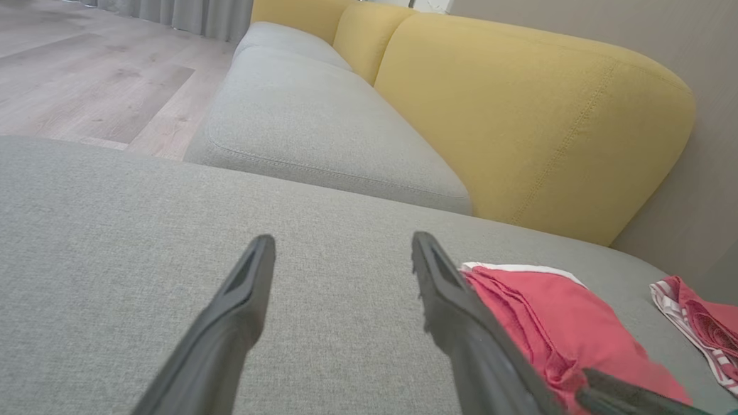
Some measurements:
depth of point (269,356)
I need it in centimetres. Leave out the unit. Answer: 20.7
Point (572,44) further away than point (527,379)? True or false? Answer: True
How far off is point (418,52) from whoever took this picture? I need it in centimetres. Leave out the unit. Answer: 122.3
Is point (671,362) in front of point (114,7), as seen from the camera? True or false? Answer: True
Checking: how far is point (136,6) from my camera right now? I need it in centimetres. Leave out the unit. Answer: 290.4
